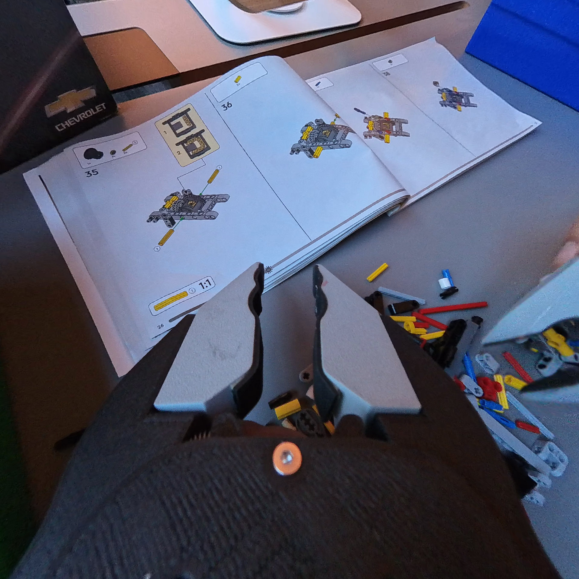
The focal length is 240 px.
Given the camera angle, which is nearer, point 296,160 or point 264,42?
point 296,160

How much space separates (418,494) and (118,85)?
374 mm

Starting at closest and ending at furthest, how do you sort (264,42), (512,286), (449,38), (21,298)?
(21,298), (512,286), (264,42), (449,38)

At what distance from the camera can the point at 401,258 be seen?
0.704 feet

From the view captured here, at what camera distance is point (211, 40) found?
0.965 feet

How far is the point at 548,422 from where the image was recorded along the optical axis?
7.03 inches

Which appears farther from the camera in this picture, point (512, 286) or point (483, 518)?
point (512, 286)

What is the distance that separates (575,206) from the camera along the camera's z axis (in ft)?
0.882

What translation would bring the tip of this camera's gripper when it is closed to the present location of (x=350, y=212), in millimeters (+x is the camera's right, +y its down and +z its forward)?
(50, -47, 43)

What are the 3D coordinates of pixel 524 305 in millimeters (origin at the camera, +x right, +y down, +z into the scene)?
(128, 8, 133)

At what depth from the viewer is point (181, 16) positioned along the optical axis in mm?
305

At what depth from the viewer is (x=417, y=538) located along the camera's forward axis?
1.58 inches

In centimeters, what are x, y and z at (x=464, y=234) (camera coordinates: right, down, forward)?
(16.8, -5.3, 23.4)

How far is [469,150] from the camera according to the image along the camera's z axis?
10.76 inches

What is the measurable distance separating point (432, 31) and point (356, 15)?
124 millimetres

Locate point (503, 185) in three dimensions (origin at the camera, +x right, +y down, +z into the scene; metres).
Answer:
(0.235, -0.115, 0.267)

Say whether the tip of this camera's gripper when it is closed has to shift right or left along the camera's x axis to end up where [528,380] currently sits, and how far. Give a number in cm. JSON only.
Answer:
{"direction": "right", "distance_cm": 18.1}

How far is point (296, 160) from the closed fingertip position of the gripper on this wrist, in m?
0.116

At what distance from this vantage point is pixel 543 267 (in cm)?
23.1

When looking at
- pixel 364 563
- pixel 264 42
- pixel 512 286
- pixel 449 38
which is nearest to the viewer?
pixel 364 563

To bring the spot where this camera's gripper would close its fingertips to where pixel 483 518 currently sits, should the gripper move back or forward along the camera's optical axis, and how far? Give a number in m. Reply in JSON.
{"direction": "back", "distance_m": 0.109}

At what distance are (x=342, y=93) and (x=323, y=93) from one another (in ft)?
0.079

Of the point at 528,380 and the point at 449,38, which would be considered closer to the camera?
the point at 528,380

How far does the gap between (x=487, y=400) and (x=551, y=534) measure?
0.081 m

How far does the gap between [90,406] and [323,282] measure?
0.158 m

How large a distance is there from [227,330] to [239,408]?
26 millimetres

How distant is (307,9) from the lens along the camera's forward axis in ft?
1.124
